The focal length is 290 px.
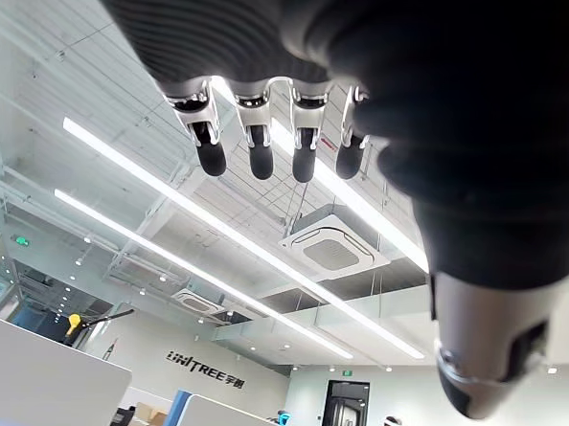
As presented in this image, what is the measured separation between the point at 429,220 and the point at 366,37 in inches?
1.19

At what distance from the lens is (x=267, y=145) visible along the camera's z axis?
175 mm

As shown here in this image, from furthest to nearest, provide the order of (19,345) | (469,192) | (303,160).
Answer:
(19,345) → (303,160) → (469,192)

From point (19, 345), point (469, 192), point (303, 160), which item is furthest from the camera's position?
point (19, 345)

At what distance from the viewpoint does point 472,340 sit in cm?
5.3

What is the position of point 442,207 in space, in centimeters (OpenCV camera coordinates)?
(2.5, -0.1, 4.5)

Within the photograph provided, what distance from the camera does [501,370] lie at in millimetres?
53

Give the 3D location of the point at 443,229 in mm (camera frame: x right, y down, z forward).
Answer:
(26, 3, 48)

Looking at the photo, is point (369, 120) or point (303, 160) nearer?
point (369, 120)

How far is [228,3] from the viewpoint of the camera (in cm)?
4.6

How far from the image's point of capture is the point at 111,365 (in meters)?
1.017

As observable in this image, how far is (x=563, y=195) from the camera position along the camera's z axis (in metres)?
0.038

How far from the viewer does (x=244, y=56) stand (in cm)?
5.6

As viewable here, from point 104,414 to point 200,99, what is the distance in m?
1.250

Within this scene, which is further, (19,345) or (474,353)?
(19,345)

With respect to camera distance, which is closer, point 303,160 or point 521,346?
point 521,346

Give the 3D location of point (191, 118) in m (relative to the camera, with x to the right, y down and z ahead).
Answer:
(-0.036, -0.037, 0.118)

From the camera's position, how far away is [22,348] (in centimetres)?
88.3

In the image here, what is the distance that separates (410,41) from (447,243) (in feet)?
0.102

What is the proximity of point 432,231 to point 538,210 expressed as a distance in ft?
0.048

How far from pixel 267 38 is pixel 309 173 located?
144 millimetres

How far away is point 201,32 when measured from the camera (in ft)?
0.169
